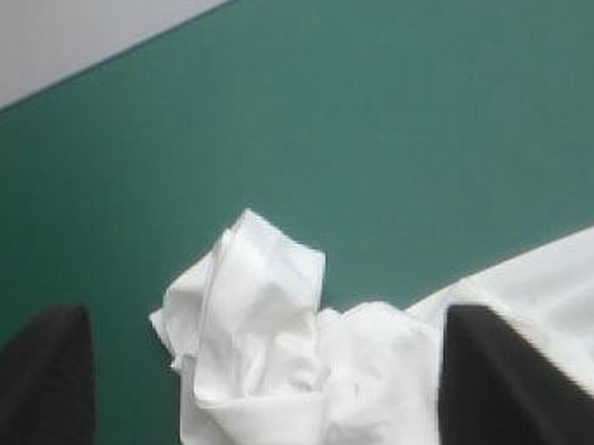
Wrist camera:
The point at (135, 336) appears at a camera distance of forty-five centimetres.
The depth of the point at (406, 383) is forty-three centimetres.
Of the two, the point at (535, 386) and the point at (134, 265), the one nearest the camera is the point at (535, 386).
